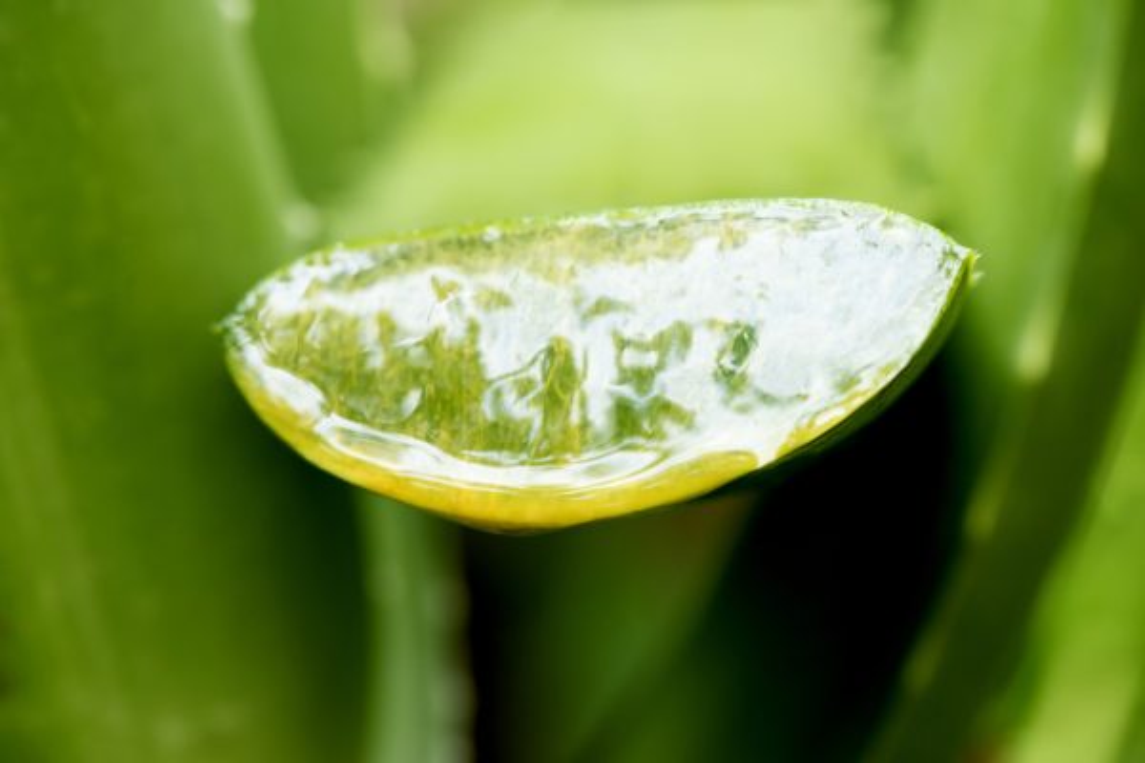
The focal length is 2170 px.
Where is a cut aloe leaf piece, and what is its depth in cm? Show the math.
Pixel: (592, 350)
Opposite edges: (243, 390), (953, 304)
Size in the image = √((953 − 243)² + (390 − 304)²) = 715 px
True size ≈ 5.2 cm
Depth = focal length × true size ÷ size in the image = 2170 × 5.2 ÷ 715 = 15.8 cm
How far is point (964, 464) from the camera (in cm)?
20.3
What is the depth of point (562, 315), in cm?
16.0
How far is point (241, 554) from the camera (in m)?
0.200
